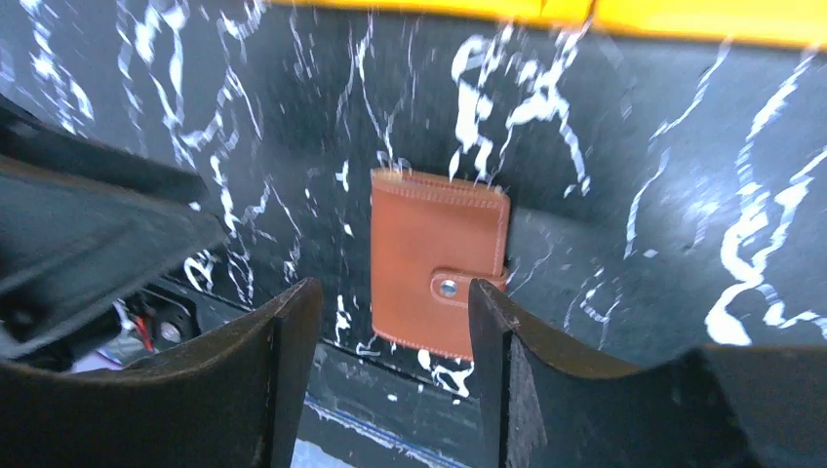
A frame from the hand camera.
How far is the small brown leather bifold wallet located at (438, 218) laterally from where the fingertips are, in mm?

21 right

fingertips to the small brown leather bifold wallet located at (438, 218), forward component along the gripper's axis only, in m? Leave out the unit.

0.063

